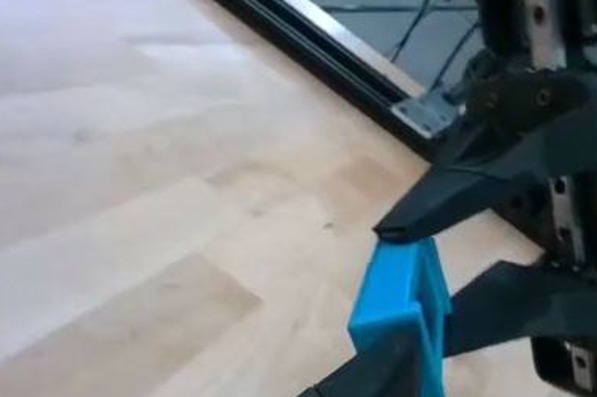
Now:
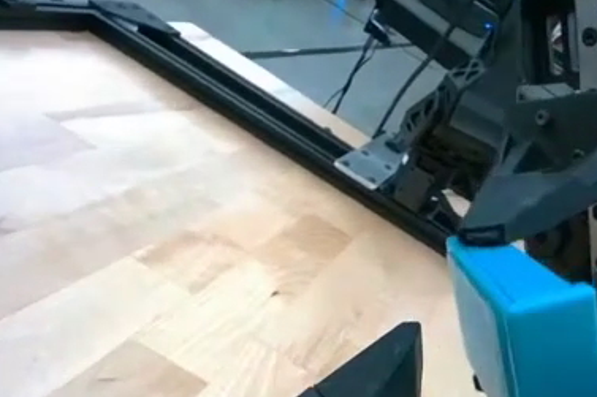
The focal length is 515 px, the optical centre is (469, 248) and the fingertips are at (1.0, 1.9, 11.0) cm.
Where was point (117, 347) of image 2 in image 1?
[183, 258]
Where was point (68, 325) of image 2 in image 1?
[139, 232]
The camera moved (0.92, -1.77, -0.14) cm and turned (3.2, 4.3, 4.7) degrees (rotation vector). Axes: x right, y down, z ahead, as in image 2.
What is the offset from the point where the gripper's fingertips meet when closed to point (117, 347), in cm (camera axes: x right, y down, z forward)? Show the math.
In image 1: (183, 258)
Lens distortion: small
With the camera's turn undone = (183, 258) rotated by (-3.2, -4.3, -4.7) degrees = (132, 314)
Shift in y = 314 - 347 = -33 px
Pixels from centre = 314 - 248 = 66 px
Depth = (focal length · move down - pixels from centre · move ahead) / shift = (515 · (-1.77) - 66 · (-0.14)) / (-33) = (-911.55 - (-9.24)) / (-33) = -902.31 / (-33) = 27.3 cm
Right of the camera ≈ -18.9 cm
Down from the camera ≈ 5.3 cm
From the fingertips = (right, down, depth) - fingertips = (-18.9, 5.3, 27.3) - (1.0, 1.9, 11.0) = (-19.9, 3.4, 16.3) cm
Would closing now pinch that exact spot? no
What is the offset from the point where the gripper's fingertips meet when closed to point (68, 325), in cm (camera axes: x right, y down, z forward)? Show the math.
In image 1: (139, 232)
Lens distortion: small
With the camera's turn undone = (139, 232) rotated by (-3.2, -4.3, -4.7) degrees = (82, 291)
Shift in y = 291 - 325 = -34 px
Pixels from centre = 291 - 248 = 43 px
Depth = (focal length · move down - pixels from centre · move ahead) / shift = (515 · (-1.77) - 43 · (-0.14)) / (-34) = (-911.55 - (-6.02)) / (-34) = -905.53 / (-34) = 26.6 cm
Right of the camera ≈ -21.0 cm
Down from the camera ≈ 4.0 cm
From the fingertips = (right, down, depth) - fingertips = (-21.0, 4.0, 26.6) - (1.0, 1.9, 11.0) = (-22.0, 2.1, 15.6) cm
Would closing now pinch that exact spot? no
